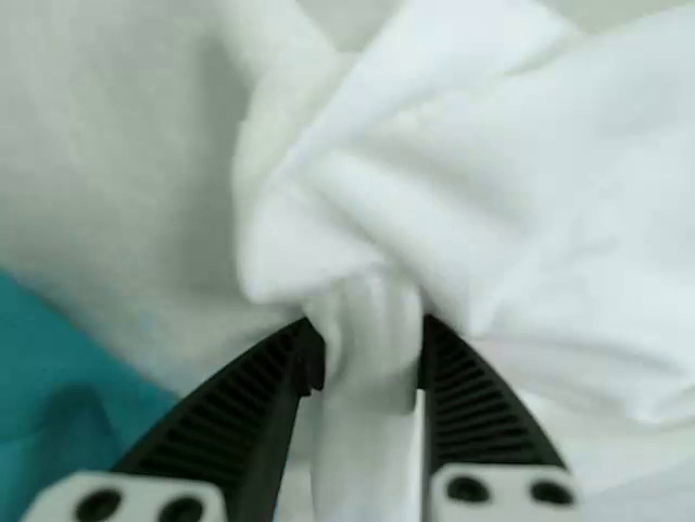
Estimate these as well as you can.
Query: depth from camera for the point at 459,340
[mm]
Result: 111 millimeters
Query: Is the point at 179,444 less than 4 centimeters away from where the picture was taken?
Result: Nope
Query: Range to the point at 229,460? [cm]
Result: 8.5 centimeters
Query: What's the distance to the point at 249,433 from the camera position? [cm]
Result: 9.1 centimeters
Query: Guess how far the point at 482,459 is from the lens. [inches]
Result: 3.3 inches
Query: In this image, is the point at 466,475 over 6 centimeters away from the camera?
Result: Yep
